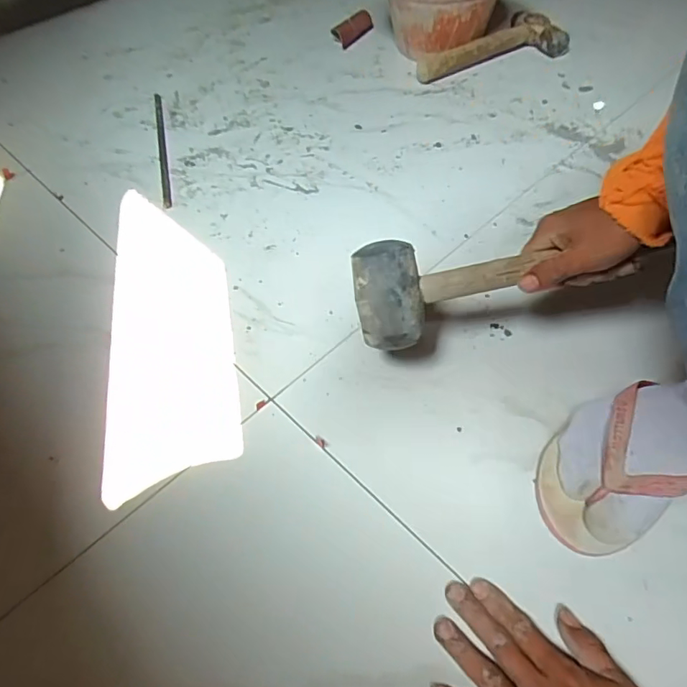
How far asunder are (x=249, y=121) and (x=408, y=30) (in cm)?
33.7

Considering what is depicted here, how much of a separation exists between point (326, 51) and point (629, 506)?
97.9 centimetres

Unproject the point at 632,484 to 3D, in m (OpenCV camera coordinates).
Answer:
(0.224, 0.110, 0.390)

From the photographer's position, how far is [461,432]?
0.472 m

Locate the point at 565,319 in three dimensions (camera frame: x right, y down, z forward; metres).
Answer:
(0.242, -0.026, 0.547)

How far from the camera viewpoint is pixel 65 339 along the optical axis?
1.914 ft

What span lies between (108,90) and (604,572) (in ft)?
3.677

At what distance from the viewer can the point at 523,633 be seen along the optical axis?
35.5cm

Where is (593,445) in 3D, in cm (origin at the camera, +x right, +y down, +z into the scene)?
(21.0, 8.5, 42.1)

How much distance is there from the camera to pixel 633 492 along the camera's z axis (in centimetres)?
38.7

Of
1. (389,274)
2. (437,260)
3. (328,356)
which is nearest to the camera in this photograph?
(389,274)

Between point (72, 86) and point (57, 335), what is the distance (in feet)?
2.127

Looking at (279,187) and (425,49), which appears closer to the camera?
(279,187)

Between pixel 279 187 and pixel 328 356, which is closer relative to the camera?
pixel 328 356

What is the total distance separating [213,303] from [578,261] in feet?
1.274

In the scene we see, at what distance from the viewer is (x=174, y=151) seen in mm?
803

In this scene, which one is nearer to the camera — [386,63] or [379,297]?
[379,297]

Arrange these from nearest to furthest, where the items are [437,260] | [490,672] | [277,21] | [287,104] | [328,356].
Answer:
1. [490,672]
2. [328,356]
3. [437,260]
4. [287,104]
5. [277,21]

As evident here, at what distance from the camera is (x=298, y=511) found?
441 millimetres

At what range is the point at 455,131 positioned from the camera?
2.599 ft

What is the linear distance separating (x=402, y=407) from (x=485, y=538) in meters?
0.138

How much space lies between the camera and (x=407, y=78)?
0.919m

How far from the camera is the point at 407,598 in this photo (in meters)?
0.396
